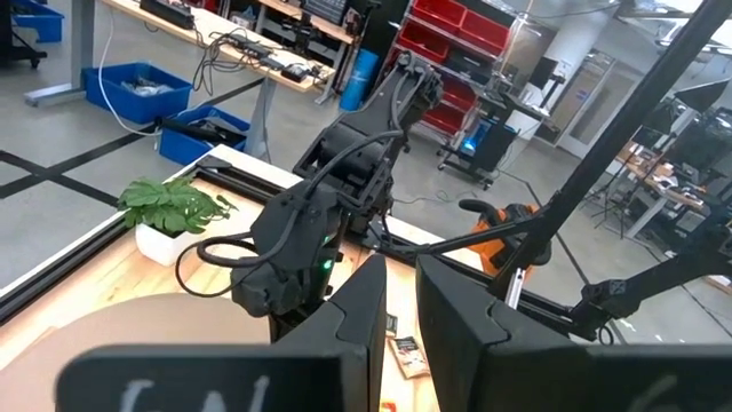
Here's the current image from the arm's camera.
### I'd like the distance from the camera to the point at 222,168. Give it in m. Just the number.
0.84

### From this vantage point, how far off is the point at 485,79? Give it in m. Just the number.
4.11

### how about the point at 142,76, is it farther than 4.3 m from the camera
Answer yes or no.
No.

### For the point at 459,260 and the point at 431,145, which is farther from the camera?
point at 431,145

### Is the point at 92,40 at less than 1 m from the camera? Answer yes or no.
No.

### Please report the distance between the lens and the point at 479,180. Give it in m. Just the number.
4.19

